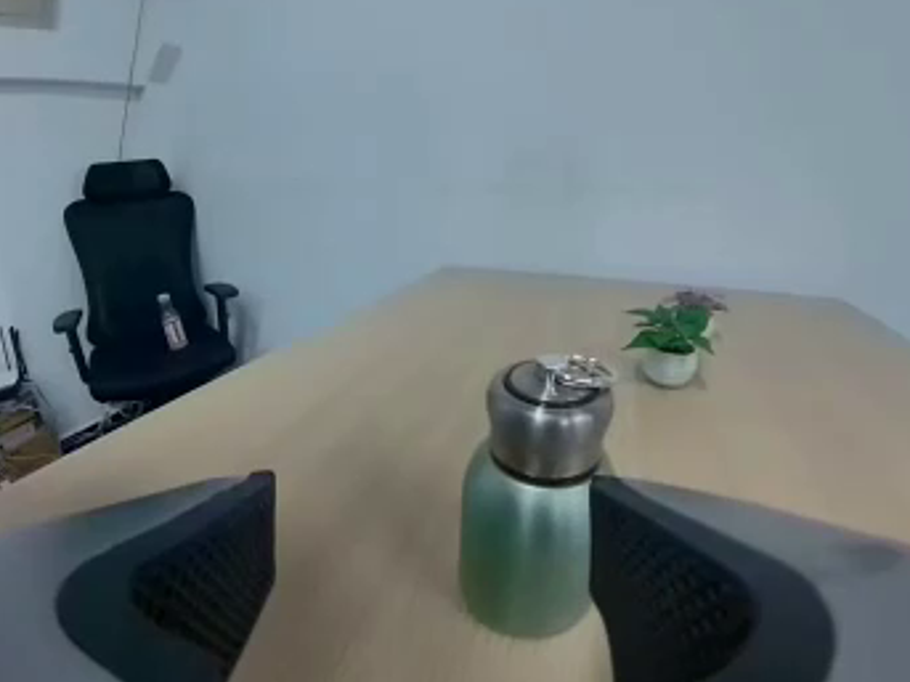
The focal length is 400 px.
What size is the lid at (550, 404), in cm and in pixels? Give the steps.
True size ≈ 5.1 cm
Edges: (550, 356), (550, 478)
Apparent size = 478 − 356 = 122 px
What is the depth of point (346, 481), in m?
0.295
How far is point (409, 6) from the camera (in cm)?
100.9
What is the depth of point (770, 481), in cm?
24.9
